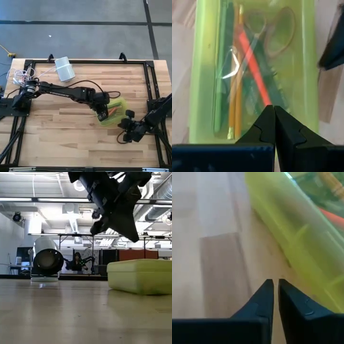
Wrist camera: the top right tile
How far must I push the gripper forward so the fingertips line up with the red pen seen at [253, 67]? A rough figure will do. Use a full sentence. The remaining forward travel before the fingers are even with the red pen seen at [253, 67] is 11 centimeters.
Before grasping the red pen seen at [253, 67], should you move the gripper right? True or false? False
